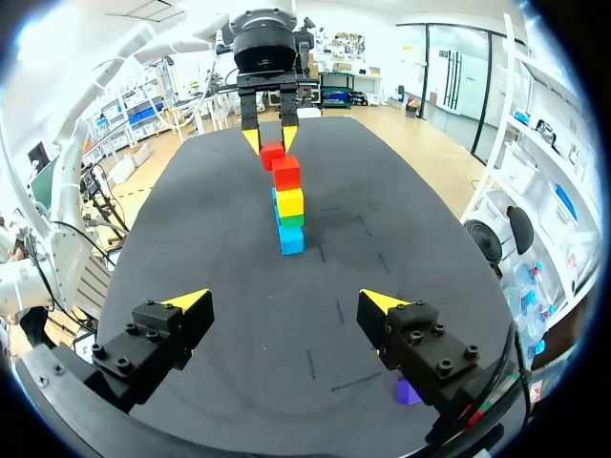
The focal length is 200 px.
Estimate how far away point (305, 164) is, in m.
0.453
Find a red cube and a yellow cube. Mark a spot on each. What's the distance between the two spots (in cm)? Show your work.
Red cube: pixel (284, 169), depth ≈ 22.0 cm
Yellow cube: pixel (289, 199), depth ≈ 23.4 cm
Gap in the image plane ≈ 3.3 cm
Depth gap = 23.4 - 22.0 = 1.4 cm
Total distance = √(gap in the image plane² + depth gap²) = √(3.3² + 1.4²) = 3.6 cm
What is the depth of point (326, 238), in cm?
29.9
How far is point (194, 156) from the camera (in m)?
0.543
